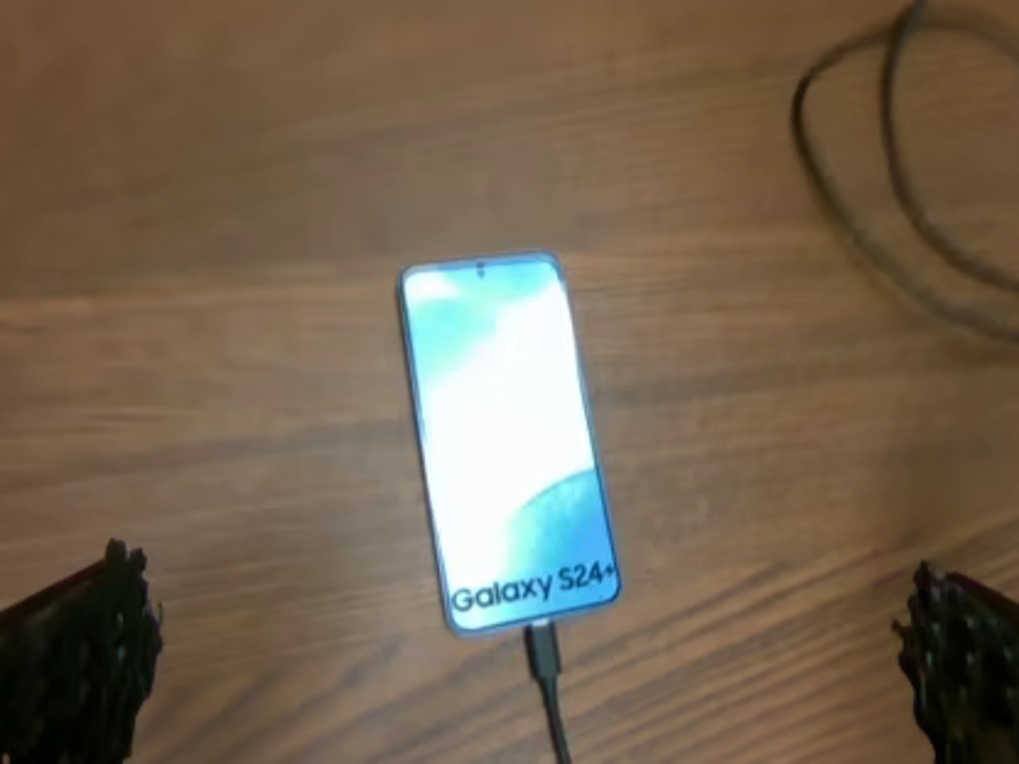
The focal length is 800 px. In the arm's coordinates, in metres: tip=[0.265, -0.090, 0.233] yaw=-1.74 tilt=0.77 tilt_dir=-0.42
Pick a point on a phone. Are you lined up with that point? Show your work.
Phone: pixel (511, 460)
Where the gripper would land if lowered straight down: (387, 569)
Error right in the picture ≈ 0.049 m
Error up in the picture ≈ 0.046 m
Picture right, in the arm's axes = (cos(yaw), sin(yaw)) = (cos(-1.74), sin(-1.74)) = (-0.168, -0.986)
Picture up, in the arm's axes = (-sin(yaw), cos(yaw)) = (0.986, -0.168)
Move = error right · picture right + error up · picture up = 0.049 · (-0.168, -0.986) + 0.046 · (0.986, -0.168) = (0.037, -0.056) m
Target = tip + move = (0.265, -0.090) + (0.037, -0.056) = (0.302, -0.146) m
Length of the move = √(0.037² + (-0.056)²) = 0.067 m
Lined up (within 0.02 m)? 0.067 ≥ 0.02, so no
